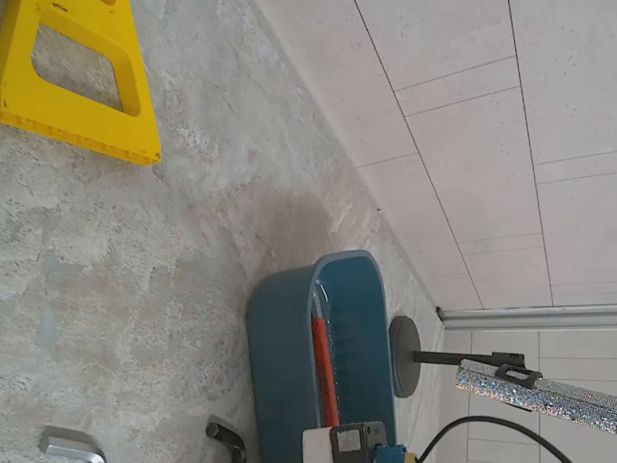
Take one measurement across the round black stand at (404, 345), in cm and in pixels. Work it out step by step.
Physical size ≈ 11.0 cm
Edge pixels: (402, 315), (408, 396)
Apparent size = √((408 - 402)² + (396 - 315)²) = 81 px
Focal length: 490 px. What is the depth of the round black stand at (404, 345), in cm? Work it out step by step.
Distance = focal length × physical size / apparent size = 490 × 11.0 / 81 = 66.5 cm
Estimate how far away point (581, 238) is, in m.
0.682
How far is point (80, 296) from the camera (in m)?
0.262
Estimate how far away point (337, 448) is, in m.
0.295
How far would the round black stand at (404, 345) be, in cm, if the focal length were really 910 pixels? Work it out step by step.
Distance = focal length × physical size / apparent size = 910 × 11.0 / 81 = 123.6 cm
